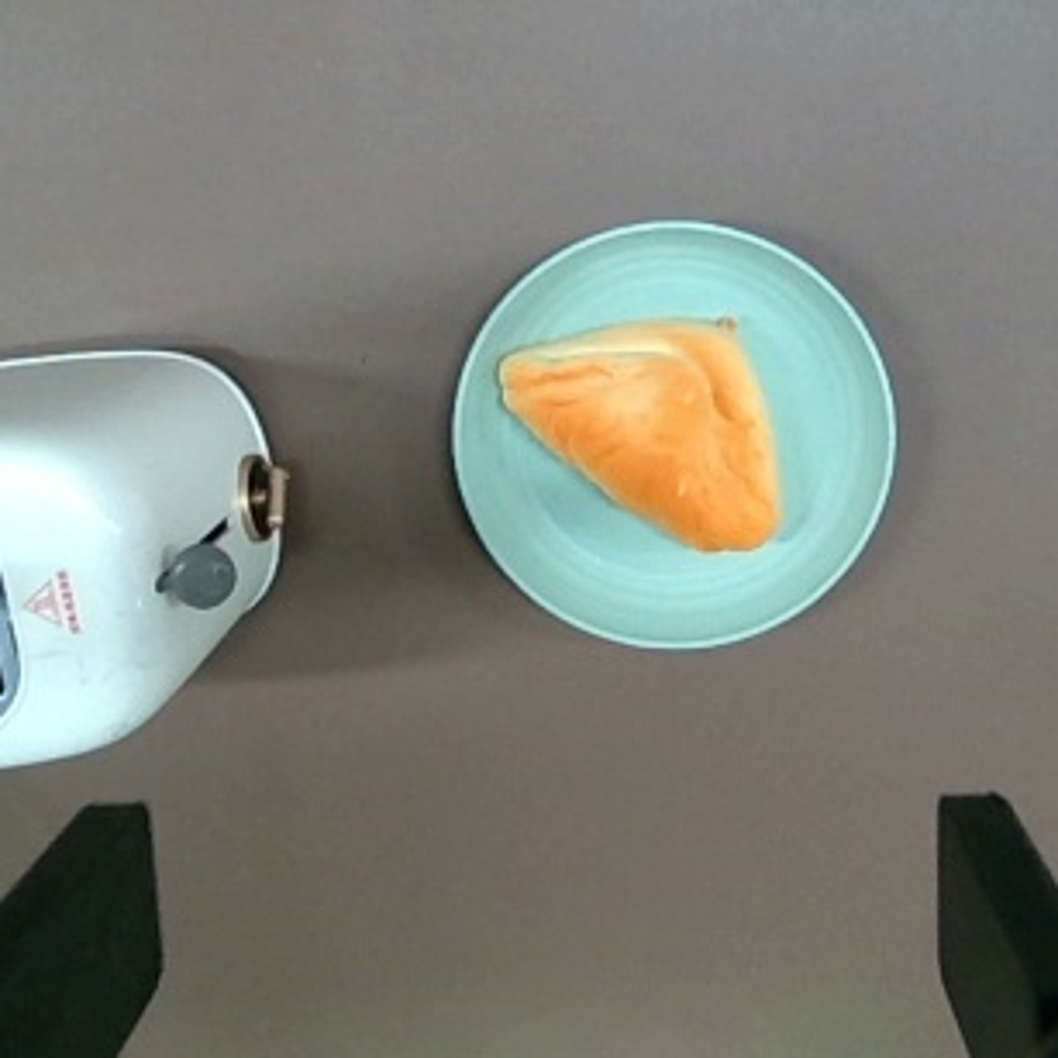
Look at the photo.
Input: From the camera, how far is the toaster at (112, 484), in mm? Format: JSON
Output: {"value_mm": 482}
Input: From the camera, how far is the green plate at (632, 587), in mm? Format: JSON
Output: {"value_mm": 625}
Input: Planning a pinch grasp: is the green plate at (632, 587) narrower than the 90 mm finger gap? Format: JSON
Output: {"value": false}
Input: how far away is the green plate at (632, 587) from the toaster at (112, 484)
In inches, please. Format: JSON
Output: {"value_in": 9.6}
